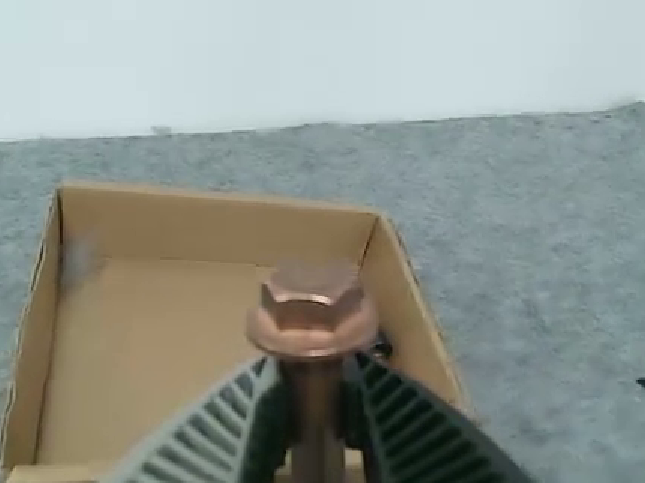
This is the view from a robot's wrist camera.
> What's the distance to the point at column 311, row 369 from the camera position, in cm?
Looks like 11.3cm.
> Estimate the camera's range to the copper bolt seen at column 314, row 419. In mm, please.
118mm or so.
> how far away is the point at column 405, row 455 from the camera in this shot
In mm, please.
The camera is 97mm from the point at column 405, row 455.
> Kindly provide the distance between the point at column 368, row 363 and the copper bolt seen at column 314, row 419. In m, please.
Best guess: 0.014m.
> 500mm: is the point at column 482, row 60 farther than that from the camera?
Yes.
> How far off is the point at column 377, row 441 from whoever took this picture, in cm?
Maybe 10.2cm.
